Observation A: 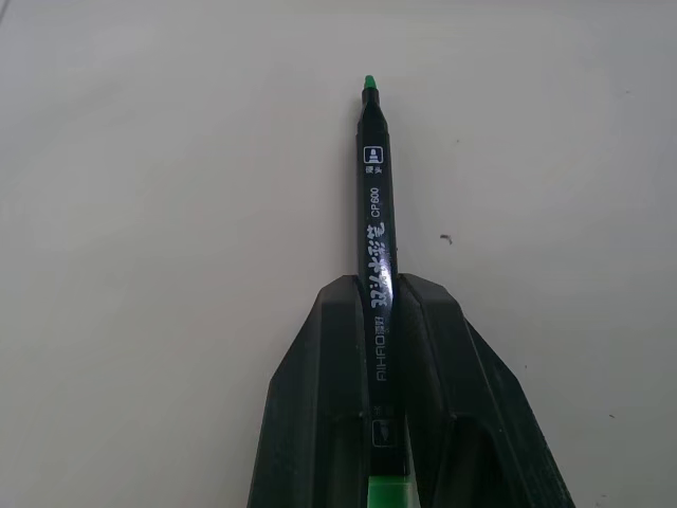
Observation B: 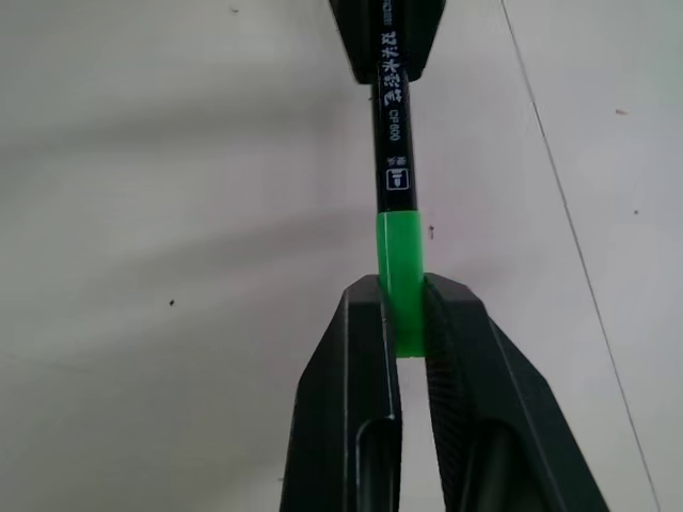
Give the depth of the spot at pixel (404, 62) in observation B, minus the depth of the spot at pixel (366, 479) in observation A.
4.6cm
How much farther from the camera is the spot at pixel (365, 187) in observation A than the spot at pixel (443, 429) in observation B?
2.9cm
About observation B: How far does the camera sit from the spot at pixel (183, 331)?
About 14.6cm
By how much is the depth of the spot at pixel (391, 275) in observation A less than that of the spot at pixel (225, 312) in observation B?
5.7cm
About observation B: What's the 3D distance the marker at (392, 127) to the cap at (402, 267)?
About 3.6cm
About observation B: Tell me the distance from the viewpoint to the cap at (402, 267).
About 9.5cm
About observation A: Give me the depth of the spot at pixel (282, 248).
About 11.5cm
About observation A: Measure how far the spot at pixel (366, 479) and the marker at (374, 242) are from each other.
About 5.1cm
